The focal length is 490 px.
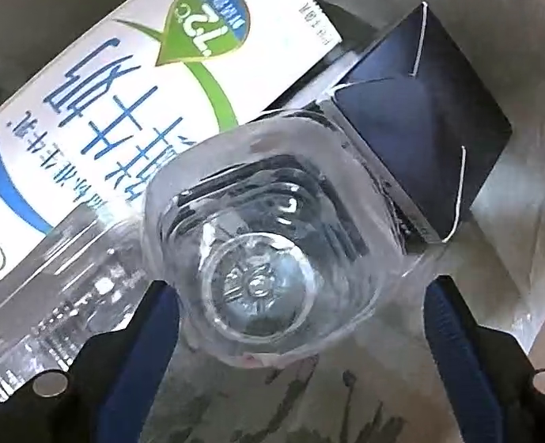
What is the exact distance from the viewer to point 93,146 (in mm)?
172

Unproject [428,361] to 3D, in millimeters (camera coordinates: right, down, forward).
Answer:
(44, 41, 132)

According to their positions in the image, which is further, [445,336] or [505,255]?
[505,255]

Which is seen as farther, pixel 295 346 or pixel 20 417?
pixel 295 346

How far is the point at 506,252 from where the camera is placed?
13.6 centimetres

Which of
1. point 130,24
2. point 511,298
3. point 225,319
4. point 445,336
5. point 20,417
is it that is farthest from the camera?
point 130,24

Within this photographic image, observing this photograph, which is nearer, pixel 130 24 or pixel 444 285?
pixel 444 285

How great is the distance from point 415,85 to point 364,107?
22 millimetres

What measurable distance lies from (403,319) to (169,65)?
0.414ft

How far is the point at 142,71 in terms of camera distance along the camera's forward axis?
175 mm

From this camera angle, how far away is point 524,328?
0.118 meters

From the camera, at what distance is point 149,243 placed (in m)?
0.146

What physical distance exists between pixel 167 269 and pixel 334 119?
0.068 m

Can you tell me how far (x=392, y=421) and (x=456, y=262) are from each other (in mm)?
55

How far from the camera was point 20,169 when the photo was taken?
0.162 m

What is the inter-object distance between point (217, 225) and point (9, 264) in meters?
0.084

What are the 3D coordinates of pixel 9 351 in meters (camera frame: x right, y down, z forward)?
(-0.073, 0.038, 0.118)

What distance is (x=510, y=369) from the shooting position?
80 millimetres

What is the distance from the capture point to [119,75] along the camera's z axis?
0.564 ft

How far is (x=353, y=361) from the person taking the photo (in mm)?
153

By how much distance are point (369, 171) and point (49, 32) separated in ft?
0.440

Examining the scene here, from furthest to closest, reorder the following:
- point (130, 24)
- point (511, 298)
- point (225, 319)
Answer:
point (130, 24), point (225, 319), point (511, 298)

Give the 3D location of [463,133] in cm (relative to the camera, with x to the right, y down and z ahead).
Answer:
(6.5, -2.9, 15.4)
